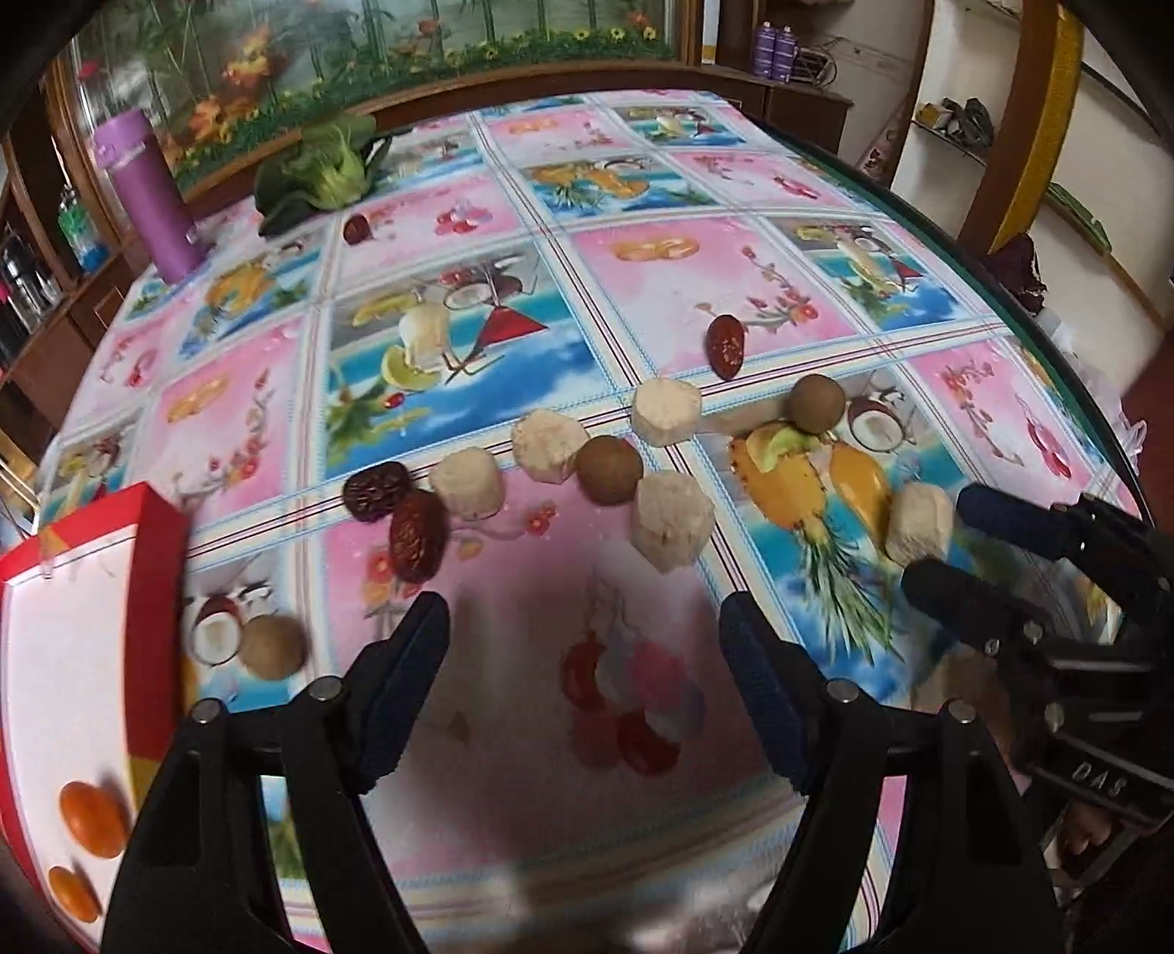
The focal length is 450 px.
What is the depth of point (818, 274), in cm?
22.9
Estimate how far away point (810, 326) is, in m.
0.20
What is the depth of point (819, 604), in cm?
13.1
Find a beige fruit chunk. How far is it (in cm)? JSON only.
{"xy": [670, 511], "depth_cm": 13.2}
